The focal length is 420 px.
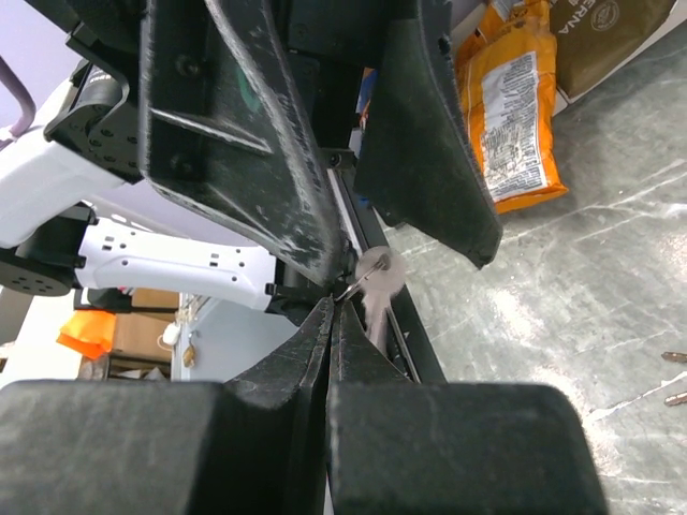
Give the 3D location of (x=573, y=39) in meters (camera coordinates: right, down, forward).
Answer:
(0.226, -0.219, 0.424)

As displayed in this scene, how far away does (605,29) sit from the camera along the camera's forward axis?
40.1 centimetres

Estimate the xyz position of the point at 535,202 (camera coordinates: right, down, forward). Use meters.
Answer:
(0.180, -0.052, 0.412)

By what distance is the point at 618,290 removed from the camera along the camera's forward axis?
0.362 meters

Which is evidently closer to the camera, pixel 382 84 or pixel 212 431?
pixel 212 431

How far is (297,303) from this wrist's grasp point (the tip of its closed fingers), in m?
0.344

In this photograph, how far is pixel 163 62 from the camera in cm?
12.1

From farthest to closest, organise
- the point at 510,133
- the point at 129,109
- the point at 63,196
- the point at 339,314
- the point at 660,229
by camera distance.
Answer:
the point at 510,133
the point at 660,229
the point at 63,196
the point at 129,109
the point at 339,314

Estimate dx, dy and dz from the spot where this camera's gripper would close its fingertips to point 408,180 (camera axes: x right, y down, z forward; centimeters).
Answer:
(2.7, -4.6, 0.8)

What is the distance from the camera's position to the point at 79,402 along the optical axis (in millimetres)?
33

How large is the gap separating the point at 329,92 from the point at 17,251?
1.177 ft

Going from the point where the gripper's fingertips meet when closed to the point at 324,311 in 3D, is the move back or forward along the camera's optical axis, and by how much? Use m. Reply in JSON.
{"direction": "back", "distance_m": 0.023}

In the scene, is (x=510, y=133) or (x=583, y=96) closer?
(x=510, y=133)

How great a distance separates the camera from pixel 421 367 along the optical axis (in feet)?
1.586

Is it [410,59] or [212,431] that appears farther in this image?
[410,59]

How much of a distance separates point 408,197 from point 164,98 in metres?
0.088

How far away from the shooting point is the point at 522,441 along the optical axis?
3.1cm

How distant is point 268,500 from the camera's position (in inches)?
2.11

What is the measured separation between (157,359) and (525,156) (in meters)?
2.245

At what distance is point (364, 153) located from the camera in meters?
0.174

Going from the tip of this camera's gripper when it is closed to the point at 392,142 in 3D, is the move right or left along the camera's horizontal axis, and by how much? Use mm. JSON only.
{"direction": "right", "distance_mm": 21}

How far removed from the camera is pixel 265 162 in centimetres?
11.2

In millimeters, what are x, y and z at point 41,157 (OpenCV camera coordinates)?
(-196, -62, 264)

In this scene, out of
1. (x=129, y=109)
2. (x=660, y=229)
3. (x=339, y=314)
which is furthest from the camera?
(x=660, y=229)

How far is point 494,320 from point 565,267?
0.087 m

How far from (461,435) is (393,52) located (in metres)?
0.151

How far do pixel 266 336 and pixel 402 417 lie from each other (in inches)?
28.46
